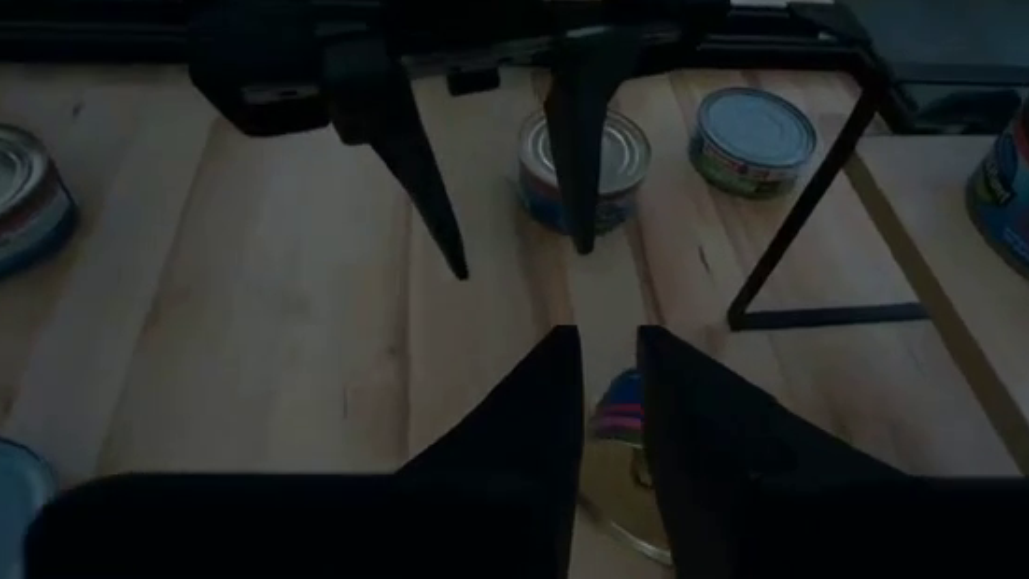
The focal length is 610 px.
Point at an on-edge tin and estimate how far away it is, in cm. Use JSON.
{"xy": [14, 204], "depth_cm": 30.8}
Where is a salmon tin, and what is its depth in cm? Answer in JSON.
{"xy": [619, 503], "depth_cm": 26.2}
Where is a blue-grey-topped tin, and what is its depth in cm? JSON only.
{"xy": [4, 486], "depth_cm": 23.5}
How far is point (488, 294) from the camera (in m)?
0.353
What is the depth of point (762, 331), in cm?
35.7
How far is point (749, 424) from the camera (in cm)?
6.8
